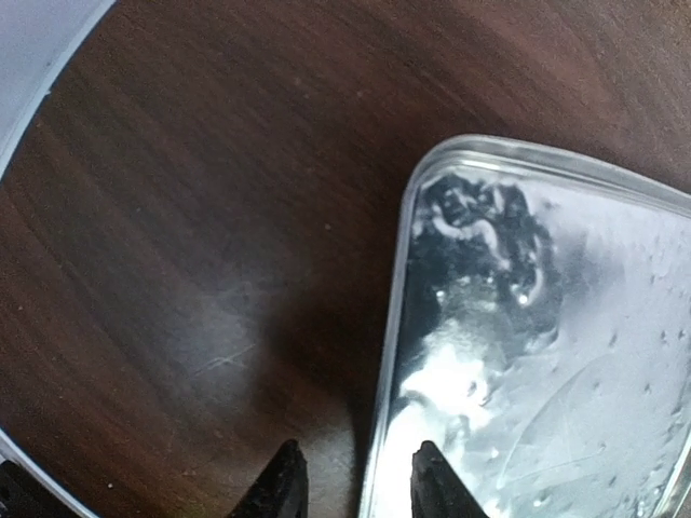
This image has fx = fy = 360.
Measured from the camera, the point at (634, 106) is 11 cm away.
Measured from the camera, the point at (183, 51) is 9 cm away.
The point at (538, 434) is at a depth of 12 cm.
